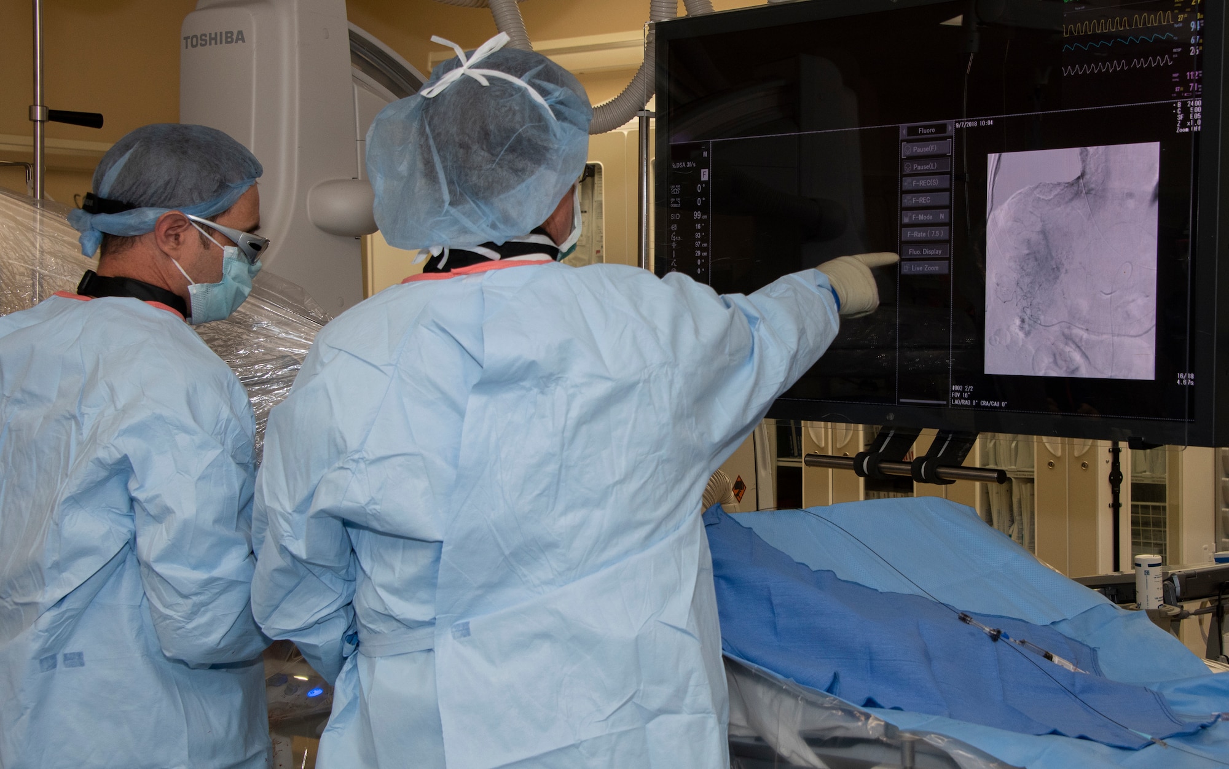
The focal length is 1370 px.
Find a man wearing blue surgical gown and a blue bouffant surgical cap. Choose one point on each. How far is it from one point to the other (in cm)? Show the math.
Man wearing blue surgical gown: pixel (517, 458), depth ≈ 154.9 cm
Blue bouffant surgical cap: pixel (478, 148), depth ≈ 161.8 cm
Offset in the image plane ≈ 36.6 cm
Depth offset = 161.8 − 154.9 = 6.9 cm
Distance = √(offset in the image plane² + depth offset²) = √(36.6² + 6.9²) = 37.2 cm
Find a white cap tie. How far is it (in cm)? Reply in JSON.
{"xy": [479, 71], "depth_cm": 162.1}
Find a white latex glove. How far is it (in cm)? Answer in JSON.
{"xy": [855, 281], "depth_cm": 200.9}
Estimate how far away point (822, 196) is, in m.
2.17
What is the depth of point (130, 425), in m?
1.73
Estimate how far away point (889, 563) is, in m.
2.10
